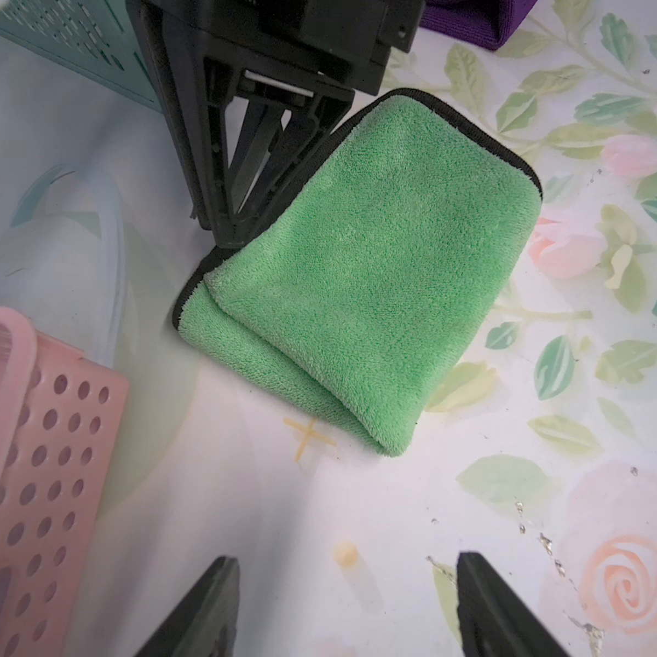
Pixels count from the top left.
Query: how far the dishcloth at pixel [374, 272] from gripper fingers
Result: 14.0 cm
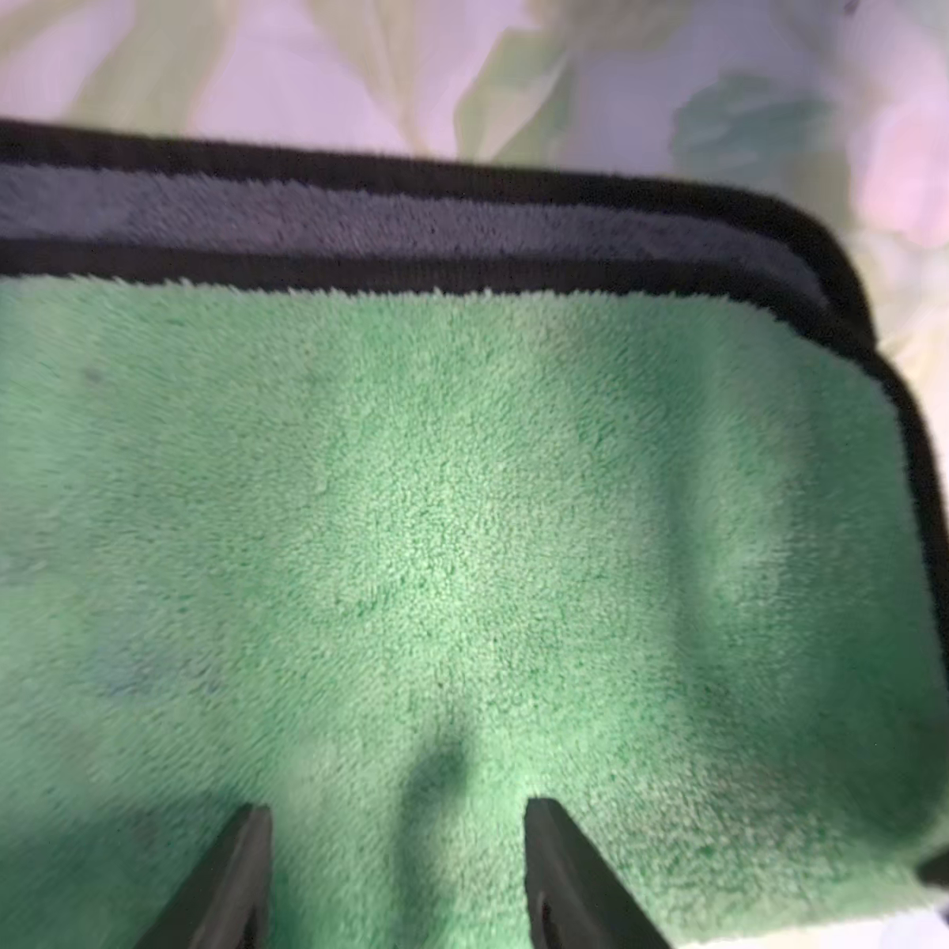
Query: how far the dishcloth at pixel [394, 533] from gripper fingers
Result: 4.4 cm
